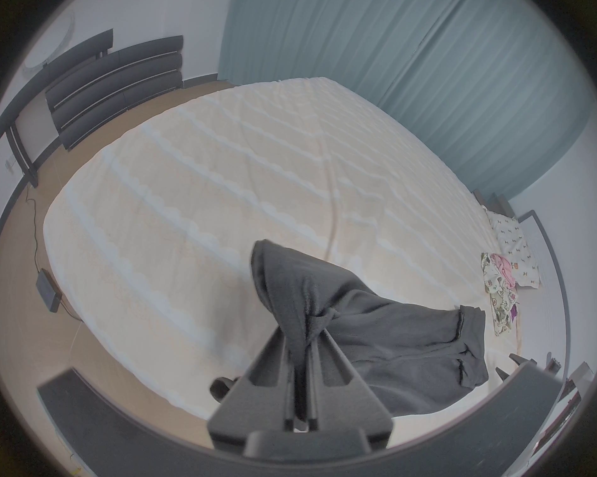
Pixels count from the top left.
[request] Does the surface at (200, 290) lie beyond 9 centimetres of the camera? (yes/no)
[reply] yes
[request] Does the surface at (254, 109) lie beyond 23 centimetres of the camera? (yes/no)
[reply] yes
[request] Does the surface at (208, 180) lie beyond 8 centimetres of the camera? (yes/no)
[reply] yes
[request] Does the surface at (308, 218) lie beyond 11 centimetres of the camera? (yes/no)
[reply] yes
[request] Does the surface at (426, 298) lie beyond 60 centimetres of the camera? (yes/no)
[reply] no
